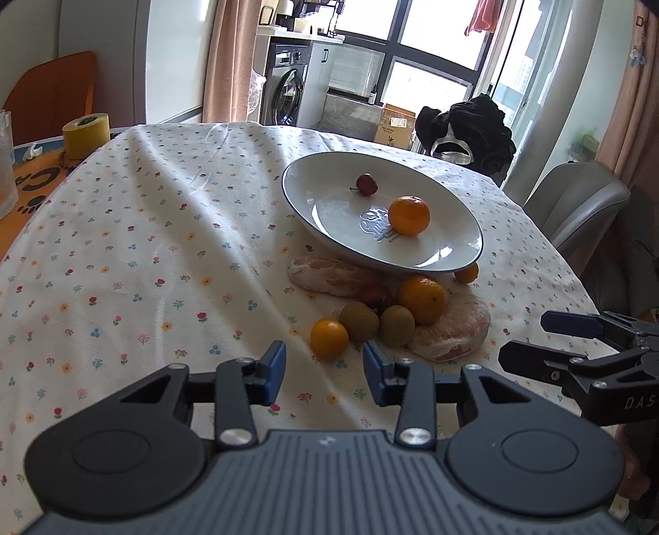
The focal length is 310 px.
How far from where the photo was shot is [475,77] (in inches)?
80.02

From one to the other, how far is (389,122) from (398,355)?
2399 millimetres

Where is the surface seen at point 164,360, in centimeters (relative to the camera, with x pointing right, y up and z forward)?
(-10.0, -5.3, 16.5)

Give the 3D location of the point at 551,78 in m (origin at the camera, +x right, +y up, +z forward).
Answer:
(0.944, 0.821, 0.815)

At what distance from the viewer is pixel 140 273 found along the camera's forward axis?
204 millimetres

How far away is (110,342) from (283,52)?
67.97 inches

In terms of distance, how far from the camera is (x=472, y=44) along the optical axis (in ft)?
6.028

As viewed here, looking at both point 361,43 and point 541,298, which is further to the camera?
point 361,43

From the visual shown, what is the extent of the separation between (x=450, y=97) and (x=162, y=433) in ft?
9.851

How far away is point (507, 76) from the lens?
149.1cm

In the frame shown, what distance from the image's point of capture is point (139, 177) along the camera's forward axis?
29.5cm

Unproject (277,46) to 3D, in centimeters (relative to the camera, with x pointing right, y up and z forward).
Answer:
(-25.5, 119.4, 126.1)

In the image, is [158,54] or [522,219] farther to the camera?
[158,54]

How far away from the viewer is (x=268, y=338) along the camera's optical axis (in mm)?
191

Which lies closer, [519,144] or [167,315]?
[167,315]

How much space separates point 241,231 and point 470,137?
44.89 inches

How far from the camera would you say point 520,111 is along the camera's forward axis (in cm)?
118.5

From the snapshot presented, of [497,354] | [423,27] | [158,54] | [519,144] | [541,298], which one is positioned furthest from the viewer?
[423,27]

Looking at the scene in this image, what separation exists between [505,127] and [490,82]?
145.7 centimetres

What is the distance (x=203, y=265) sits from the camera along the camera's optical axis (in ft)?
0.727

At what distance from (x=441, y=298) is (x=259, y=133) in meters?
0.371

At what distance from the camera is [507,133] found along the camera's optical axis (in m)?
1.025

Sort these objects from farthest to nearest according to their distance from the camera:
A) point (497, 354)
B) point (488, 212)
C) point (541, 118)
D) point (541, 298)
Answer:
point (541, 118) > point (488, 212) > point (541, 298) > point (497, 354)
